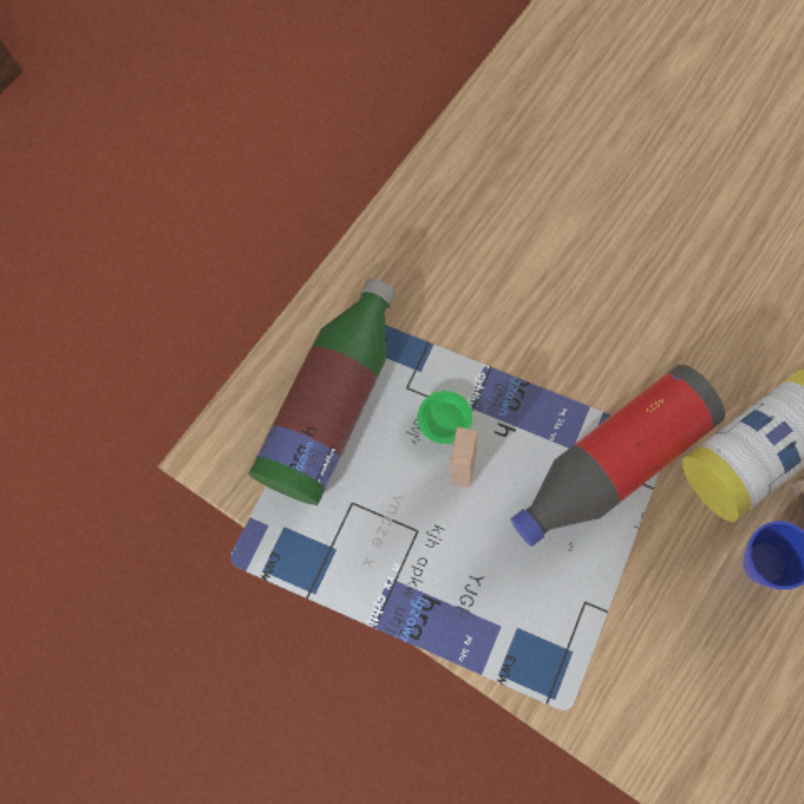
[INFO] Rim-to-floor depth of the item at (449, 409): 0.4 inches
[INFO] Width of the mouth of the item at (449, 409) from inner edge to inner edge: 1.6 inches
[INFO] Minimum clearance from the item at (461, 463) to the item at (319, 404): 3.5 inches
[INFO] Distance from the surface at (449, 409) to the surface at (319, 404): 5.0 inches
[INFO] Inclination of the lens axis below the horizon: 71 deg
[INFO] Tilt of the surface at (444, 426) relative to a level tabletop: 1 deg
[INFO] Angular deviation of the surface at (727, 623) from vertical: 90 deg
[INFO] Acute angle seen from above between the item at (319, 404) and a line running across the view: 66 deg
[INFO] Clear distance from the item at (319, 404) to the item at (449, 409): 1.8 inches
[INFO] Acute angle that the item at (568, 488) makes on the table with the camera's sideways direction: 36 deg
